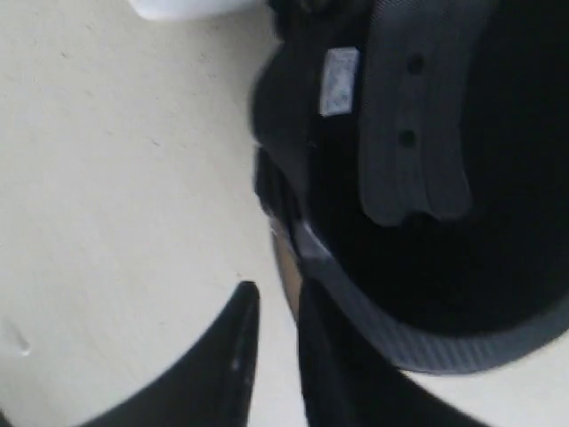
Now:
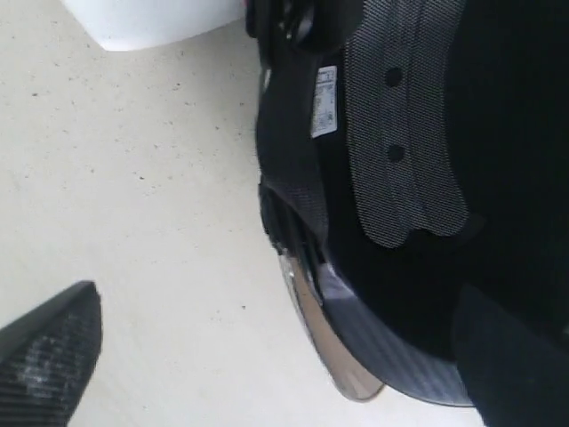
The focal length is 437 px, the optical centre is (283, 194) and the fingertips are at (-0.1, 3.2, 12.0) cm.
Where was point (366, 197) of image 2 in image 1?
[370, 176]
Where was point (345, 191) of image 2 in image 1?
[351, 170]
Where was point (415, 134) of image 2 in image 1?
[429, 123]
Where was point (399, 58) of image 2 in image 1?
[423, 47]
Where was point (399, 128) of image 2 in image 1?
[414, 115]
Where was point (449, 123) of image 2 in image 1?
[464, 116]
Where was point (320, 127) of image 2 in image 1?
[333, 106]
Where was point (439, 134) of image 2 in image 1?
[453, 126]
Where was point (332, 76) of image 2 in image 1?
[353, 58]
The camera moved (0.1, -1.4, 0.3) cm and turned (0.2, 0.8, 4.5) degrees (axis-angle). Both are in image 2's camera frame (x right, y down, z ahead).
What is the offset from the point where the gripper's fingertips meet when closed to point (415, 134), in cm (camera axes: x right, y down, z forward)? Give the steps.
Match in image 1: (429, 123)
Lens distortion: small
With the camera's turn undone = (429, 123) rotated by (-0.2, -0.8, -4.5) degrees = (416, 114)
Parallax in y = 114 - 134 = -20 px
Pixels from centre = 114 - 194 = -80 px
Depth = (focal length * move down - pixels from centre * move ahead) / parallax = (437 * (-1.4) - (-80) * 0.3) / (-20) = (-611.8 - (-24)) / (-20) = -587.8 / (-20) = 29.4 cm
Right of the camera = (x - centre x) * depth / focal length = (415 - 283) * 29.4 / 437 = 8.9 cm
Down from the camera = (y - centre y) * depth / focal length = (134 - 194) * 29.4 / 437 = -4.0 cm
Offset = (right, down, depth) - fingertips = (8.9, -4.0, 29.4) - (-0.1, 3.2, 12.0) = (9.0, -7.2, 17.4) cm
Would closing now pinch that exact spot? no
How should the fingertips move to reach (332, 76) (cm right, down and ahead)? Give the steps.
Match in image 1: (353, 58)
Lens distortion: small
With the camera's turn undone = (353, 58) rotated by (-0.2, -0.8, -4.5) degrees = (336, 55)
Parallax in y = 55 - 76 = -21 px
Pixels from centre = 55 - 194 = -139 px
Depth = (focal length * move down - pixels from centre * move ahead) / parallax = (437 * (-1.4) - (-139) * 0.3) / (-21) = (-611.8 - (-41.7)) / (-21) = -570.1 / (-21) = 27.1 cm
Right of the camera = (x - centre x) * depth / focal length = (332 - 283) * 27.1 / 437 = 3.0 cm
Down from the camera = (y - centre y) * depth / focal length = (76 - 194) * 27.1 / 437 = -7.3 cm
Offset = (right, down, depth) - fingertips = (3.0, -7.3, 27.1) - (-0.1, 3.2, 12.0) = (3.1, -10.5, 15.1) cm
Would closing now pinch that exact spot? no
